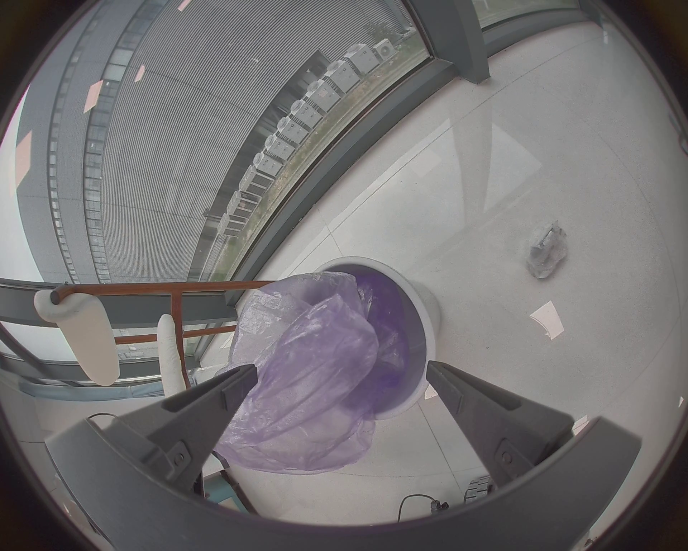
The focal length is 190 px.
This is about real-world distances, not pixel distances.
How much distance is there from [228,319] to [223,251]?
0.379m

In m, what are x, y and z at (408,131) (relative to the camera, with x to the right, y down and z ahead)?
(0.179, -0.393, 0.407)

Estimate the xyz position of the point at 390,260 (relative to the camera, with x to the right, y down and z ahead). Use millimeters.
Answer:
(116, -40, 443)

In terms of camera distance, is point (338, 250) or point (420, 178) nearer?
point (420, 178)

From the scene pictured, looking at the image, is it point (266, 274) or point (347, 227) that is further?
point (266, 274)

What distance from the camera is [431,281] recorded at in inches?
15.05

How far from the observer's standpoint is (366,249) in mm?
481

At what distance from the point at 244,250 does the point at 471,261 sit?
0.831m

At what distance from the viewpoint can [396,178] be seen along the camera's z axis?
43.4 cm

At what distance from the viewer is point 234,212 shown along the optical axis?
23.41 inches

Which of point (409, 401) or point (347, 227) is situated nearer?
point (409, 401)

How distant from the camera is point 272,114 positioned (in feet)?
1.216

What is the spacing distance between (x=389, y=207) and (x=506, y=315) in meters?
0.361

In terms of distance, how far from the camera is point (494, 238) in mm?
305

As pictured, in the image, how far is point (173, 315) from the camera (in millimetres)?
361

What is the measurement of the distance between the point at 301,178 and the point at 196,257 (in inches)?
22.18

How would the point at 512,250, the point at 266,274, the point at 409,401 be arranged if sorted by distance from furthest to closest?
the point at 266,274
the point at 512,250
the point at 409,401

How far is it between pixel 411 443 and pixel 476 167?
0.701 meters

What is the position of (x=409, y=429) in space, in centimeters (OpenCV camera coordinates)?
(17.5, 39.7, 38.3)

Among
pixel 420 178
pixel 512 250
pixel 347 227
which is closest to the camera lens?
pixel 512 250

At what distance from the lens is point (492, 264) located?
1.012ft

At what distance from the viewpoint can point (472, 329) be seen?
0.326 meters

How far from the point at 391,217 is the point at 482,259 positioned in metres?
0.232
